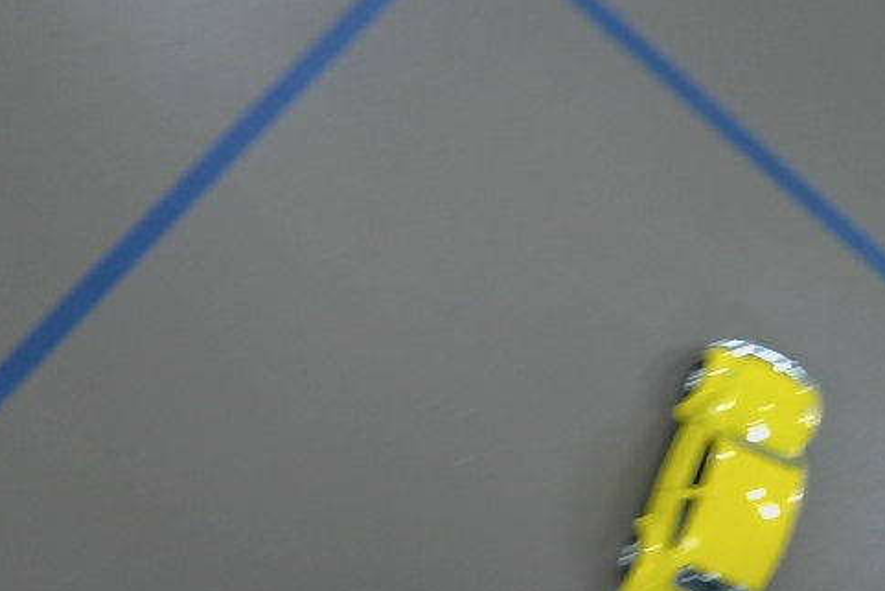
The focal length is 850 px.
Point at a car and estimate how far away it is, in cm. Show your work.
Position in the image: (698, 564)
Edges: (655, 476), (793, 527)
Size in pixels = √((793 − 655)² + (527 − 476)²) = 147 px
Actual size ≈ 5.3 cm
Distance from the camera = focal length × actual size / size in pixels = 850 × 5.3 / 147 = 30.6 cm
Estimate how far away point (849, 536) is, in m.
0.336
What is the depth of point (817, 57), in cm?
36.6
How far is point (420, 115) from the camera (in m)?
0.324
